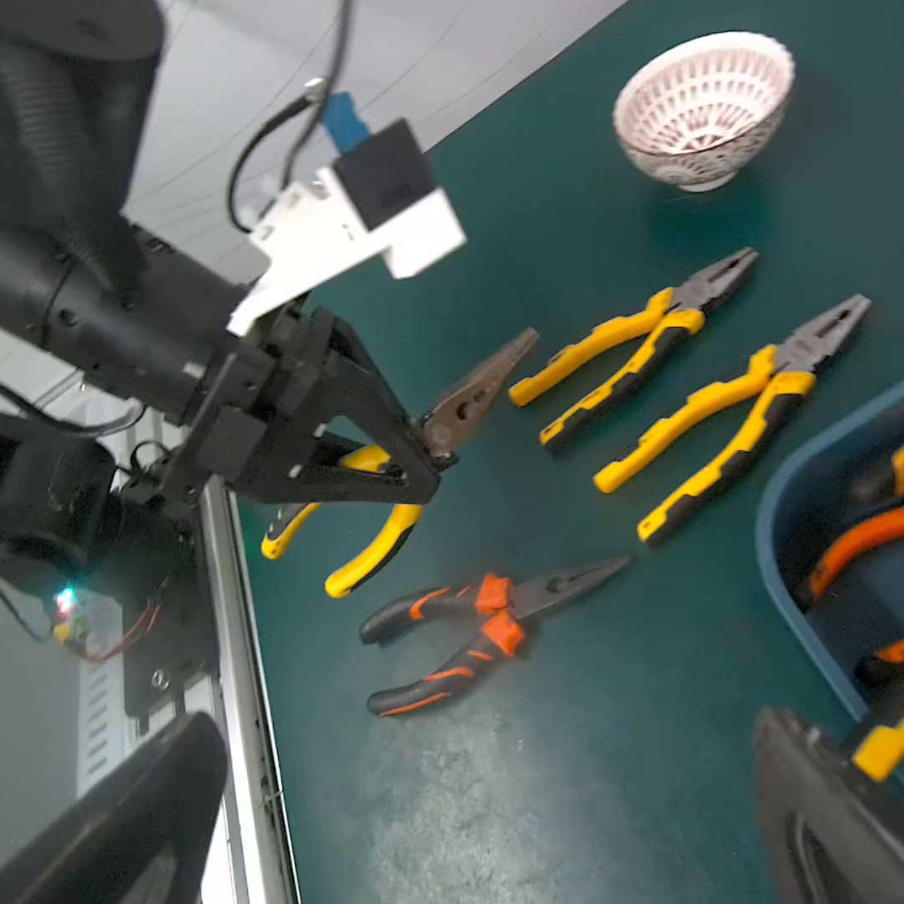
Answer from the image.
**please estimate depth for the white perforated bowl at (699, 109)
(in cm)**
42.0 cm

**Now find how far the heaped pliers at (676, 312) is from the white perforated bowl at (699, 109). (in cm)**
16.5 cm

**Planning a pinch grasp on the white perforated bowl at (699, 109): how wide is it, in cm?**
13.0 cm

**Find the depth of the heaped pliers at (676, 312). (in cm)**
36.4 cm

